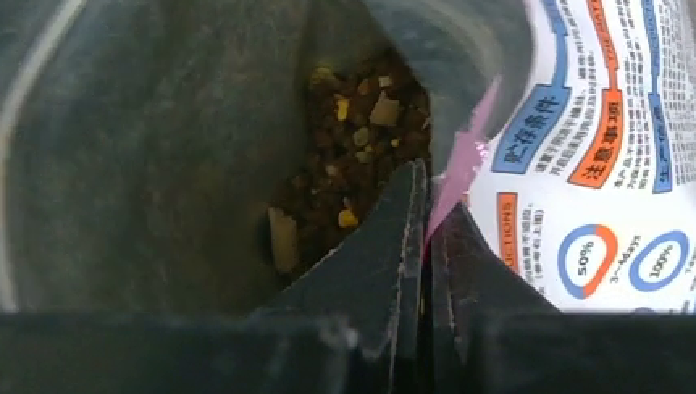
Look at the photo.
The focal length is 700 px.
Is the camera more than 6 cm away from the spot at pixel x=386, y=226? Yes
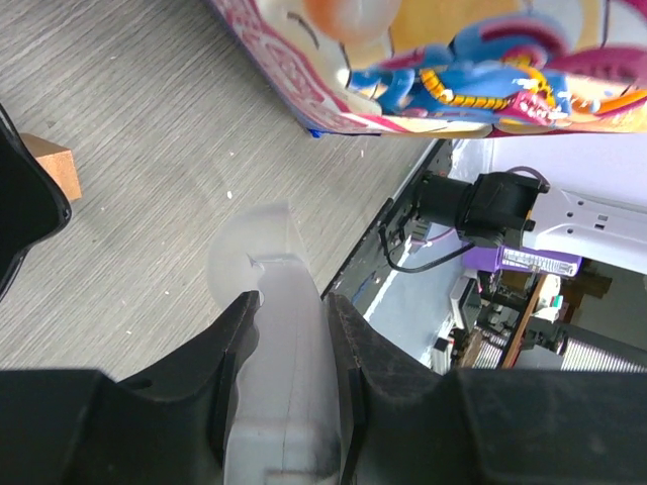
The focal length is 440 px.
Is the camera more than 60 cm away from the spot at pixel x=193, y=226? No
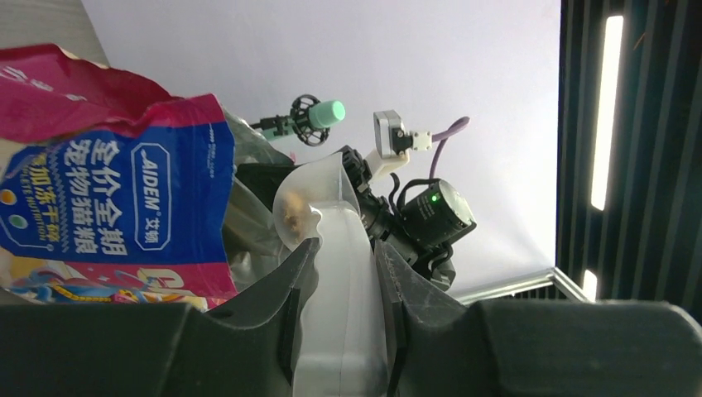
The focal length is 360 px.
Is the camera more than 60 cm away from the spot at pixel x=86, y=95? No
